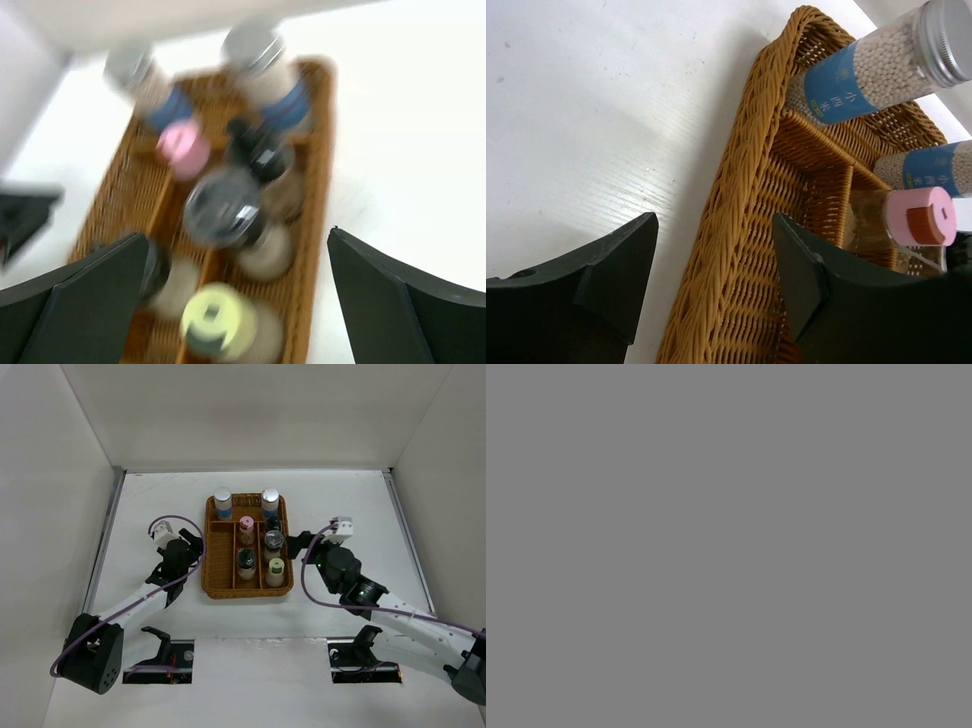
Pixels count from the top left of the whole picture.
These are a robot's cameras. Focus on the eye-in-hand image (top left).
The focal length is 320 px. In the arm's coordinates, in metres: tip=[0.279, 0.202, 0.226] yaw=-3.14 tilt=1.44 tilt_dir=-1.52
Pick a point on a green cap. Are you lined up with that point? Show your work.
Green cap: pixel (217, 324)
Spot straight below the gripper: (304, 305)
Offset right in the picture ~ -0.052 m
Offset up in the picture ~ -0.019 m
Picture right, in the arm's axes = (cos(yaw), sin(yaw)) = (cos(-3.14), sin(-3.14)) = (-1.000, -0.002)
Picture up, in the arm's axes = (-sin(yaw), cos(yaw)) = (0.002, -1.000)
Move = offset right * picture right + offset up * picture up = -0.052 * (-1.000, -0.002) + (-0.019) * (0.002, -1.000) = (0.052, 0.019) m
New position = tip + move = (0.279, 0.202) + (0.052, 0.019) = (0.331, 0.221) m
Distance to move = sqrt(0.052**2 + 0.019**2) = 0.055 m
Lined up (within 0.02 m)? 0.055 >= 0.02, so no
